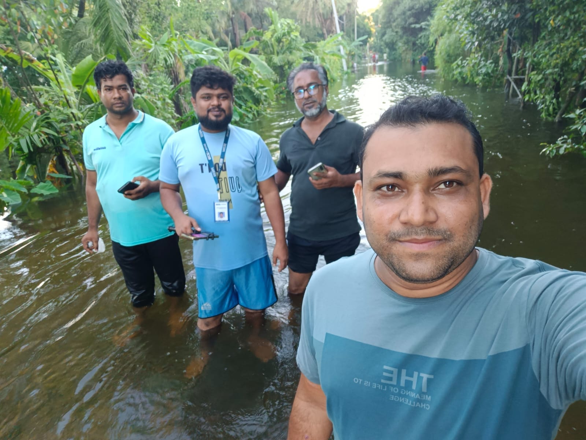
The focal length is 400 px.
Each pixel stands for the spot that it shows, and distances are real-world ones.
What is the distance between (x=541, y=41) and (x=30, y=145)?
415 inches

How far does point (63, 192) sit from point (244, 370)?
6.86m

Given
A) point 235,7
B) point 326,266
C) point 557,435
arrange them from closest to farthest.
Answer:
point 326,266 < point 557,435 < point 235,7

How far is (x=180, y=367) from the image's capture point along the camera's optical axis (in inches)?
134

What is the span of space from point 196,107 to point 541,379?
277 centimetres

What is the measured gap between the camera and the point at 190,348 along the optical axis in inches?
142

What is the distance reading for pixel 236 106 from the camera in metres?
14.1

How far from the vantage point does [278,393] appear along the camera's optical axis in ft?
10.0

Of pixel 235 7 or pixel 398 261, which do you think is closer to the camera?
pixel 398 261

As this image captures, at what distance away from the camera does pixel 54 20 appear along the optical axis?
8.41 meters

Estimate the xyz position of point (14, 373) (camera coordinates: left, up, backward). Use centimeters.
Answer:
(244, -134, -346)

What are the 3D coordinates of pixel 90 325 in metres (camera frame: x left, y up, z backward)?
(2.08, -1.08, -4.06)

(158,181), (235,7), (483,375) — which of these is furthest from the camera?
(235,7)

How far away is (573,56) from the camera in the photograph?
7387mm

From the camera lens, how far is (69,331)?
399cm

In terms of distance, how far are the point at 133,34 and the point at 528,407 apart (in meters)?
12.6

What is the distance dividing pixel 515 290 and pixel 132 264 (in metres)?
3.28

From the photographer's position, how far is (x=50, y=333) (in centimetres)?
396

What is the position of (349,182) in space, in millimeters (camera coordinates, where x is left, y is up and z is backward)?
(-456, 297, -3166)

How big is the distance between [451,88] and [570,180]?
50.2ft

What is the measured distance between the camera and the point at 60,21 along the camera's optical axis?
33.2 feet

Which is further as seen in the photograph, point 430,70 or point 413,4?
point 413,4

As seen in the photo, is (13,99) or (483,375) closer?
(483,375)
